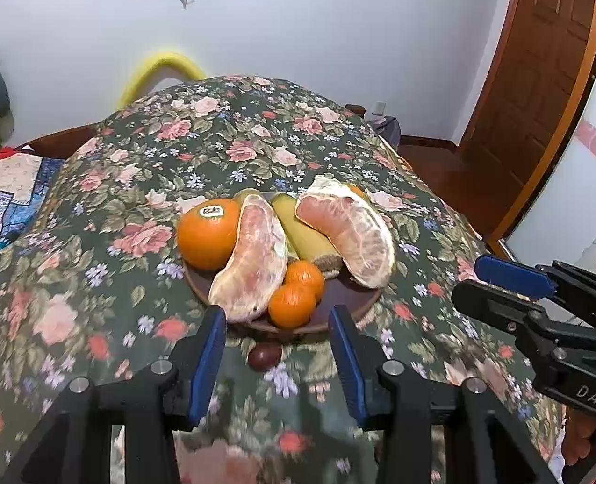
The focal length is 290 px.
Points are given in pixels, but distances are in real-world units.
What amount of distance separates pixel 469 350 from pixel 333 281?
0.16 meters

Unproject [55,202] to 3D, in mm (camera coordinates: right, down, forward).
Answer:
(-394, -65, 344)

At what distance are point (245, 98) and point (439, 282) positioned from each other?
475 millimetres

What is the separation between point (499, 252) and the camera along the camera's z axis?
1202 millimetres

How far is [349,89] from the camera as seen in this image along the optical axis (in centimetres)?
149.4

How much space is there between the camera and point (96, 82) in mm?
944

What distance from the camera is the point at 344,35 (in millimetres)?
1218

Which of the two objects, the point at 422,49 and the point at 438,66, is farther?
the point at 438,66

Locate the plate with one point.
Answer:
[348, 306]

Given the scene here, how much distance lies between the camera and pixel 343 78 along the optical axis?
142.2 cm

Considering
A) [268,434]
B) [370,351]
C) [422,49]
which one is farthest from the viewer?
[422,49]

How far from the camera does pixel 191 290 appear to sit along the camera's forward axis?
0.23 meters

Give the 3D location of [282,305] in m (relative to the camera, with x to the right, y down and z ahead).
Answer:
(-0.010, 0.042, 0.189)

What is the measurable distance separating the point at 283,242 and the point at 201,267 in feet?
0.23

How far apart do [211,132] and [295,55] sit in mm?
1123

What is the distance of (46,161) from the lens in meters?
0.57

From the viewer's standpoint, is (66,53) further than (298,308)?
Yes

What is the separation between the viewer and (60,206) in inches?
13.18
